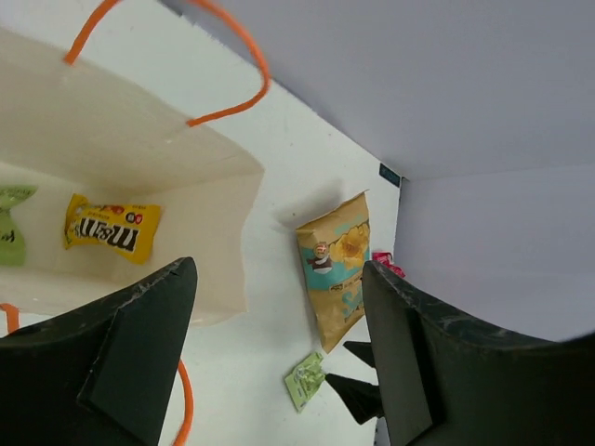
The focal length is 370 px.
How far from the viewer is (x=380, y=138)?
0.825 m

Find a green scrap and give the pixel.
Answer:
[9, 234]

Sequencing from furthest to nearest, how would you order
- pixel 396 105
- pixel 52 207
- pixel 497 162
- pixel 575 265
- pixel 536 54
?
pixel 497 162, pixel 575 265, pixel 396 105, pixel 536 54, pixel 52 207

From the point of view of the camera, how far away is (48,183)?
0.403 meters

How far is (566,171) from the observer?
787mm

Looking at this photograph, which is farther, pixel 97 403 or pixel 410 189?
pixel 410 189

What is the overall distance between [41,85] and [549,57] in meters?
0.605

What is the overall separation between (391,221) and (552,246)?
0.352 metres

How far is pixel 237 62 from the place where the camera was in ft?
1.986

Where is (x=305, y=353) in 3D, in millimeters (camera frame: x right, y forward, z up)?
(29, 704, -245)

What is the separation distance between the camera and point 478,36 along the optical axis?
0.489 metres

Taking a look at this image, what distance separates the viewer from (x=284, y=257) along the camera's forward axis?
2.202 feet

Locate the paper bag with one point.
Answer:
(102,139)

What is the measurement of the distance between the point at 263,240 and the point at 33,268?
1.111ft

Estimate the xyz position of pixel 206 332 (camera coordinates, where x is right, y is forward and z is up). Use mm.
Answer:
(-126, 551, -160)

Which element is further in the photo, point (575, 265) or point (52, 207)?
point (575, 265)

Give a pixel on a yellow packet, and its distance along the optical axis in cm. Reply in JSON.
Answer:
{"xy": [112, 227], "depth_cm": 40.1}

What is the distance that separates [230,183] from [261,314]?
37.4 centimetres

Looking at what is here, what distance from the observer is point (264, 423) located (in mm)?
627

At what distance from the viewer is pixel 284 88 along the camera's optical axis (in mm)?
683
